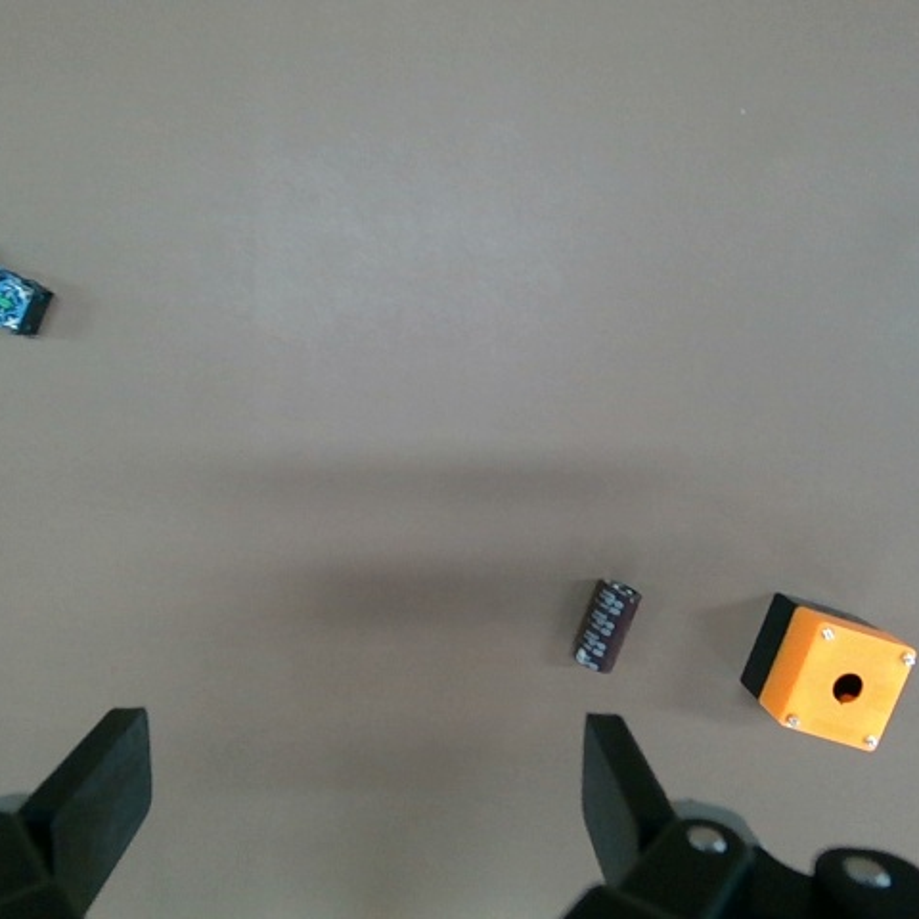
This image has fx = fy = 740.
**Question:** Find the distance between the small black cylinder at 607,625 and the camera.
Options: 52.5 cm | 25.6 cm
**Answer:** 52.5 cm

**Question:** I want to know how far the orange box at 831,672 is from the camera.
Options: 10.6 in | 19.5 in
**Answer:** 19.5 in

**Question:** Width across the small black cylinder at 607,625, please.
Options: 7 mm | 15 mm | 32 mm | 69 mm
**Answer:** 32 mm

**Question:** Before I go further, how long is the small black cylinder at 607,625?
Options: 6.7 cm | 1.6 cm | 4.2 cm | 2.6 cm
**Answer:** 6.7 cm

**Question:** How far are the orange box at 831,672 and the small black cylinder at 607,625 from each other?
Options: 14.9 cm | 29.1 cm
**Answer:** 14.9 cm

